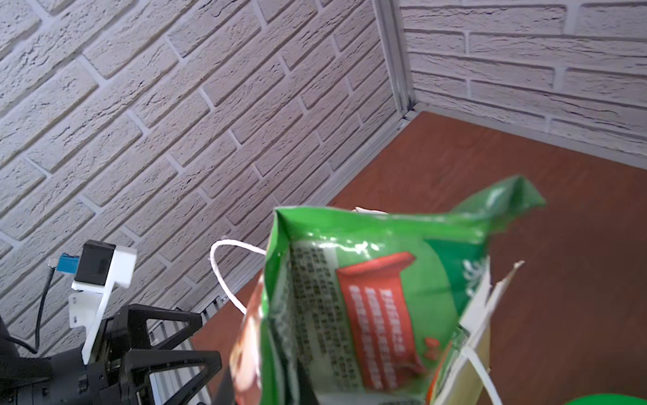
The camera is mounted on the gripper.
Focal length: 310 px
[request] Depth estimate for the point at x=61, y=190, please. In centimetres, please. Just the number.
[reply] 45
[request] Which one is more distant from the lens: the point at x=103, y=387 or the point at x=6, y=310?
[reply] point at x=6, y=310
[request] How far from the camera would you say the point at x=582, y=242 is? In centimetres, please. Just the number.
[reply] 50
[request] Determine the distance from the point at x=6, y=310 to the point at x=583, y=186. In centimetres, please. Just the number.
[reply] 95
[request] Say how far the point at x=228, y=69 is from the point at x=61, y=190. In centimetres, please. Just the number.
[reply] 34
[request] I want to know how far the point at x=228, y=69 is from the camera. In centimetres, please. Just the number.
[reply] 54
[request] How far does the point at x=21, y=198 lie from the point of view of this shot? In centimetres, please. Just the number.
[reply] 41
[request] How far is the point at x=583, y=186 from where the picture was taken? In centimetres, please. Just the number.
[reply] 55
